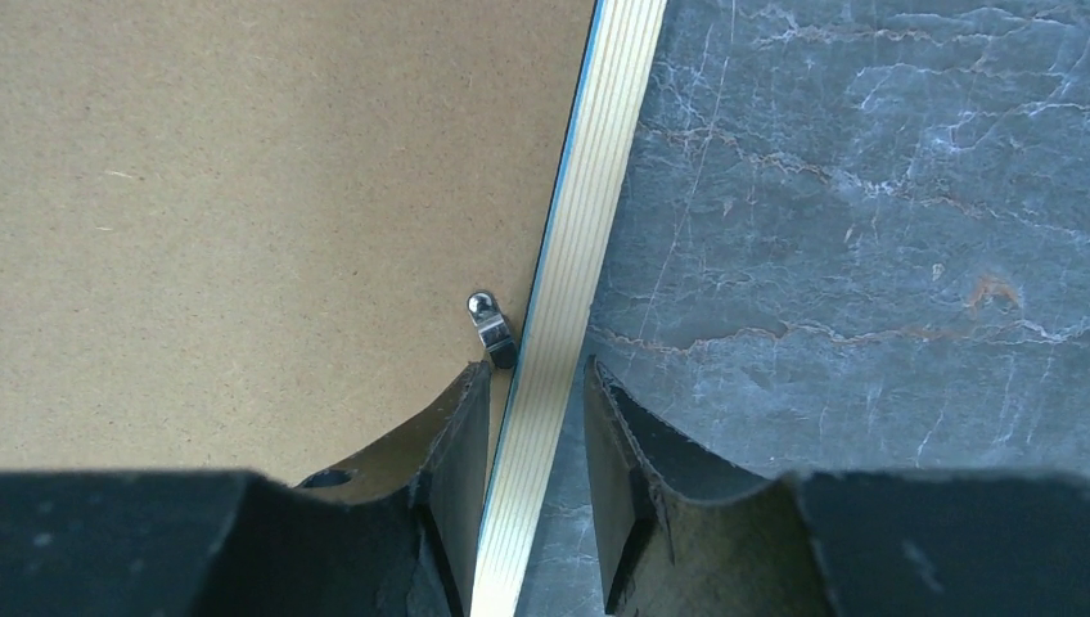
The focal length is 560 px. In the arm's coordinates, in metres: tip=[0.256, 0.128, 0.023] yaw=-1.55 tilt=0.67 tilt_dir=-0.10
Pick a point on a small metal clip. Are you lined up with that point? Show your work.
Small metal clip: pixel (494, 328)
Where the gripper would land if it went straight down: (534, 365)
Error right in the image ≈ -0.011 m
Error up in the image ≈ 0.011 m
Image right, in the arm's axes = (cos(yaw), sin(yaw)) = (cos(-1.55), sin(-1.55)) = (0.021, -1.000)
Image up, in the arm's axes = (-sin(yaw), cos(yaw)) = (1.000, 0.021)
Move = error right × image right + error up × image up = -0.011 × (0.021, -1.000) + 0.011 × (1.000, 0.021) = (0.011, 0.011) m
Goal = tip + move = (0.256, 0.128) + (0.011, 0.011) = (0.267, 0.139) m
Length of the move = √(0.011² + 0.011²) = 0.016 m
Lined up (within 0.02 m)? 0.016 < 0.02, so yes
